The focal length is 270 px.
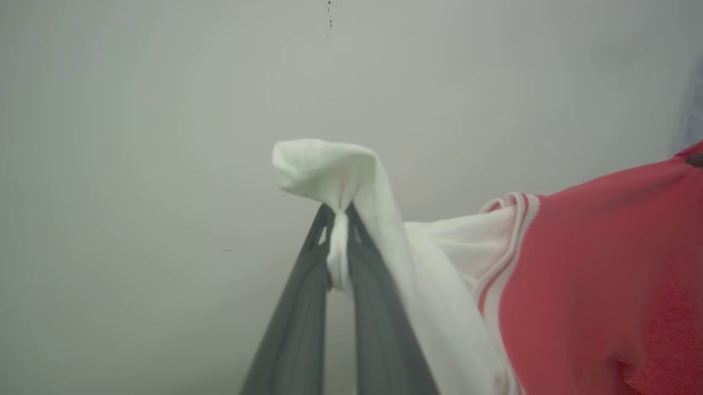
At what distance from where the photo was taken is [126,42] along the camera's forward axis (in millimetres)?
351

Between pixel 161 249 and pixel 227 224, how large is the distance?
0.112 m

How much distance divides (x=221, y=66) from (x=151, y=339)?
18.81 inches

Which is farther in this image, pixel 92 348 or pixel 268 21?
pixel 92 348

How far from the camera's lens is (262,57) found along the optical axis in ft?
1.294

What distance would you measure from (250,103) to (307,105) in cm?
8.5

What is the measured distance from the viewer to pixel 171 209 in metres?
0.417

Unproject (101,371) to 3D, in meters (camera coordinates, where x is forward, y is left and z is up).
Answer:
(0.454, 0.448, -0.333)

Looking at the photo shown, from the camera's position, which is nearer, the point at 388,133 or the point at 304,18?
the point at 304,18

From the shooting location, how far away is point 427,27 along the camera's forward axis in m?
0.439

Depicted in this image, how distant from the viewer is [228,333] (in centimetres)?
48.7

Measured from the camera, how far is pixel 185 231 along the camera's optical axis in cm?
42.9

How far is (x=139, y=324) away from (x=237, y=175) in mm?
316

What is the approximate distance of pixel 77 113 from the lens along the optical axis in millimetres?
359

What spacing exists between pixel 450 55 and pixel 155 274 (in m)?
0.614

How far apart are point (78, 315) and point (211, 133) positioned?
15.08 inches

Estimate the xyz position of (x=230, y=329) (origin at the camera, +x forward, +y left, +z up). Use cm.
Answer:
(48.5, 21.9, -26.0)

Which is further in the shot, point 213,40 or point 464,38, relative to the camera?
point 464,38

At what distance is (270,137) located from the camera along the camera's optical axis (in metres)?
0.424

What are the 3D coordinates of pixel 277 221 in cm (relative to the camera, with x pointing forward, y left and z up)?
(45.4, 12.4, -5.7)

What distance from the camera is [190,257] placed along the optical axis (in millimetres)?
441
